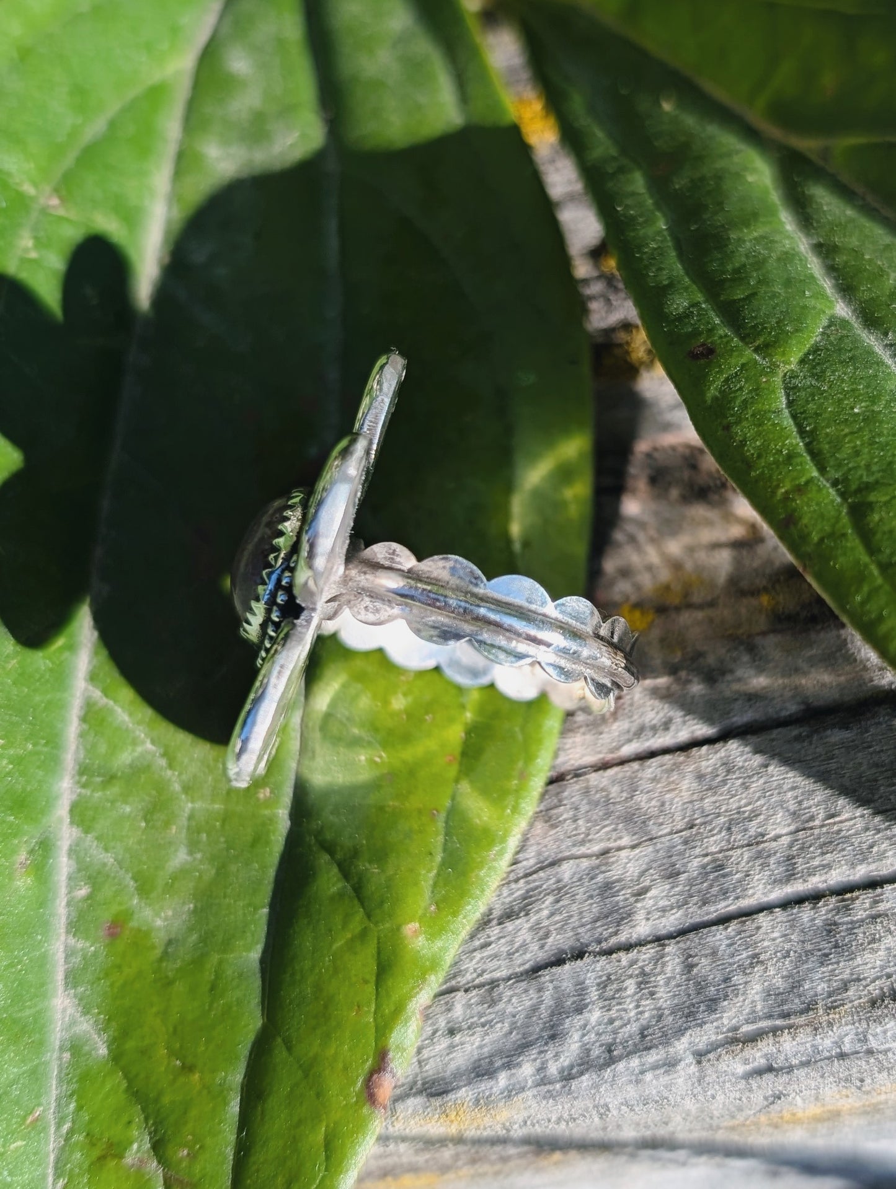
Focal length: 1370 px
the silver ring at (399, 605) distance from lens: 9.0 centimeters.
